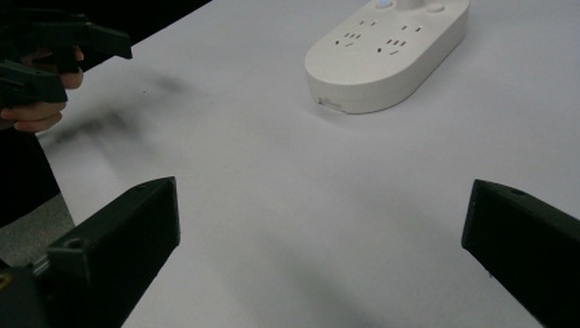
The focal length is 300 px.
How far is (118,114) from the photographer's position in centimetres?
36.0

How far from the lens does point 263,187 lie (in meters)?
0.22

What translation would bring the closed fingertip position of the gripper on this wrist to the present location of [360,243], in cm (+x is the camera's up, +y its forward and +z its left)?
(-4.0, 6.0, -3.2)

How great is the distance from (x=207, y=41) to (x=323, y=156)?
308mm

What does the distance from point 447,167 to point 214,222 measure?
161 millimetres

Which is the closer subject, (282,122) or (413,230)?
(413,230)

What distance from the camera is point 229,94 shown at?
321 mm

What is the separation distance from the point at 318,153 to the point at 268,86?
0.381ft

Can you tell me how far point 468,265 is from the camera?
149mm

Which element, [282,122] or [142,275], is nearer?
[142,275]

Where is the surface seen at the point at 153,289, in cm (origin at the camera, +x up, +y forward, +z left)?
(-8.0, 18.9, 8.7)

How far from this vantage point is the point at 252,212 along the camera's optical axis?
20.9 cm

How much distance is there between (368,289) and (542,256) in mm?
98

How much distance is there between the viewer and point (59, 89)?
8.68 inches

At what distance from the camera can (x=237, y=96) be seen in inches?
12.34

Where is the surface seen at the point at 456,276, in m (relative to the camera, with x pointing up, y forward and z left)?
(-0.056, 0.147, -0.083)

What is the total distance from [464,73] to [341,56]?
0.10 m

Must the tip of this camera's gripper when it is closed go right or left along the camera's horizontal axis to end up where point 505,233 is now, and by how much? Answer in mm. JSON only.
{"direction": "right", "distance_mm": 48}

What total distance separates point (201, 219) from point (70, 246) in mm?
163

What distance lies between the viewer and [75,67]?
1.017 ft

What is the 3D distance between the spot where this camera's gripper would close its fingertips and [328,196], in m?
0.09

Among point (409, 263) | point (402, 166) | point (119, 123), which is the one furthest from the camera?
point (119, 123)

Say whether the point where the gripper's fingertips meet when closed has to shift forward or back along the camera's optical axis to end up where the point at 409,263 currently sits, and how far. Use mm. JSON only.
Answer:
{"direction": "forward", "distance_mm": 45}

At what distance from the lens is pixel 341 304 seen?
0.15 metres

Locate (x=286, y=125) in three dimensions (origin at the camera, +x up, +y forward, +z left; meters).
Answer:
(0.034, 0.261, 0.003)

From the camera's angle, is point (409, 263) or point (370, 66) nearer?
point (409, 263)

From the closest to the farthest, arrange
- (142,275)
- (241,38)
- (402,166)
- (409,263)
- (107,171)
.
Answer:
(142,275) → (409,263) → (402,166) → (107,171) → (241,38)
